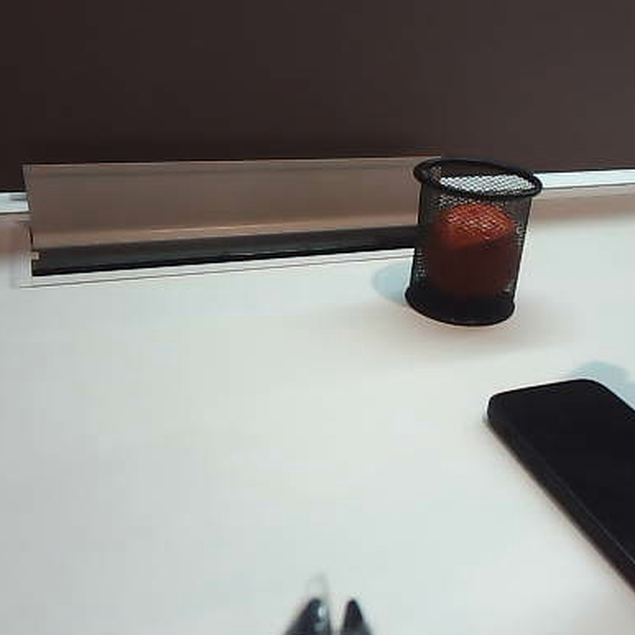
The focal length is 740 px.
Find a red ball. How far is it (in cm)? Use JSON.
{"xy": [471, 242], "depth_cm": 51.6}
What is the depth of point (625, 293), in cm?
60.8
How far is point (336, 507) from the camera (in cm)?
35.1
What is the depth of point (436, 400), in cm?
44.0
